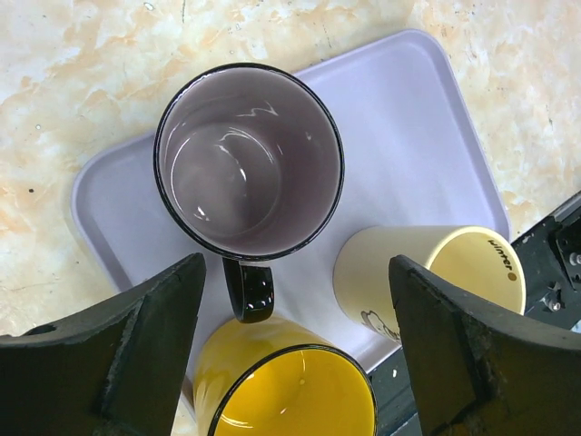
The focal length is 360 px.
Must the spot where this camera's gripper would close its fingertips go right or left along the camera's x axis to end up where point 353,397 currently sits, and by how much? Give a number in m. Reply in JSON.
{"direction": "right", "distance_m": 0.031}

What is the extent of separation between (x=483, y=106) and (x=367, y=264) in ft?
0.701

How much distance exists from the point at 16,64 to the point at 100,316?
7.67 inches

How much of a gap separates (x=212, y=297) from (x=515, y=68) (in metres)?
0.358

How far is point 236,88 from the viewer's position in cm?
17.4

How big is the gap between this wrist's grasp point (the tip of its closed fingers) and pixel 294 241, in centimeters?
2.3

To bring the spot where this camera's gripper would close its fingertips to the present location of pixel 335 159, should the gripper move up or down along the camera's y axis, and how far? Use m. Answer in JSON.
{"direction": "up", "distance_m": 0.048}

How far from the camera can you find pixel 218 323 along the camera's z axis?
0.238m

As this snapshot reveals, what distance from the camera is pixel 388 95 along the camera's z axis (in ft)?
0.949

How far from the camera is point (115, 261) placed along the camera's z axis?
215 mm

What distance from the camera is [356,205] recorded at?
0.277 metres

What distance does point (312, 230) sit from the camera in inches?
6.66

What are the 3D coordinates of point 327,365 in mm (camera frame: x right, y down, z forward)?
(19, 85, 204)

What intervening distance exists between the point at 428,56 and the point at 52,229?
0.311 m

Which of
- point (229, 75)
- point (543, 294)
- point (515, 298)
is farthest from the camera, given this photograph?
point (543, 294)

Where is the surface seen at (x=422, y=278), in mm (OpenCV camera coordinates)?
(41, 19, 114)

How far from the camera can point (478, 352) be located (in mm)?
76

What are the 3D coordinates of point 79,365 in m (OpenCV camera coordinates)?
(-0.040, 0.027, 0.066)

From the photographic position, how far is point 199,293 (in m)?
0.143

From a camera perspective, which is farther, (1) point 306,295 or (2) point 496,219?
(2) point 496,219

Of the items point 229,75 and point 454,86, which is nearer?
point 229,75

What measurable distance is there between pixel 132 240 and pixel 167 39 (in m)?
0.132

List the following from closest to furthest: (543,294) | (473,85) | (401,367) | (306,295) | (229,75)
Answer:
(229,75)
(306,295)
(401,367)
(473,85)
(543,294)

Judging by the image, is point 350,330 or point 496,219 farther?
point 496,219

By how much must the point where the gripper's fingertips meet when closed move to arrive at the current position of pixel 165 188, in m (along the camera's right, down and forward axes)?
(-0.054, -0.032, -0.004)

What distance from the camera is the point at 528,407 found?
6.2 centimetres

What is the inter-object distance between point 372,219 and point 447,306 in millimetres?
193
